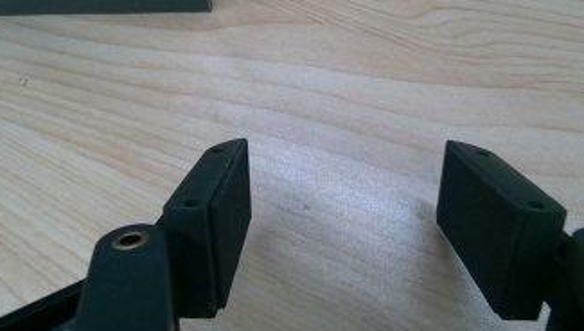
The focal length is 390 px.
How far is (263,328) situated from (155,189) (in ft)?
0.177

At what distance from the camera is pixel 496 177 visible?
77 millimetres

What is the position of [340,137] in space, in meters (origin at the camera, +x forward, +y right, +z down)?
(0.126, 0.016, -0.009)

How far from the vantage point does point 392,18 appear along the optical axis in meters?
0.149

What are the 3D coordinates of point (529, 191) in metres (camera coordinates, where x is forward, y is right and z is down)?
(0.071, 0.045, 0.005)

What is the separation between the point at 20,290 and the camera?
0.113 m

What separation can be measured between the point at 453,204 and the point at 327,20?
0.305 ft

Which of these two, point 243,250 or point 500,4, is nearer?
point 243,250

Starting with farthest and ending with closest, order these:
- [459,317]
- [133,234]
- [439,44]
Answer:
[439,44] > [459,317] > [133,234]

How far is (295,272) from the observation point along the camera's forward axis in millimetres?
107

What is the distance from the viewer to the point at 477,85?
0.427 ft

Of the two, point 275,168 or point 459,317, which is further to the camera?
point 275,168

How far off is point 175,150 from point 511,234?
0.330ft

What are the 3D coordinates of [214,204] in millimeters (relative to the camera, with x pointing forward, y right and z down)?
(73, -14, 7)

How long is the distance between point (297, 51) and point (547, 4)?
0.100 metres

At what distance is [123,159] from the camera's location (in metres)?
0.131

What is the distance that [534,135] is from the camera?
0.119 m

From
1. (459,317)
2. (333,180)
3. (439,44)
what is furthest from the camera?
(439,44)

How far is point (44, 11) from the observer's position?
0.167 metres

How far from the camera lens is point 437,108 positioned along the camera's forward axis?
12.7 cm

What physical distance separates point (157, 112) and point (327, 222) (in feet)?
0.235

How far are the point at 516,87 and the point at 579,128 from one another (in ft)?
0.076

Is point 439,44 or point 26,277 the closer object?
point 26,277
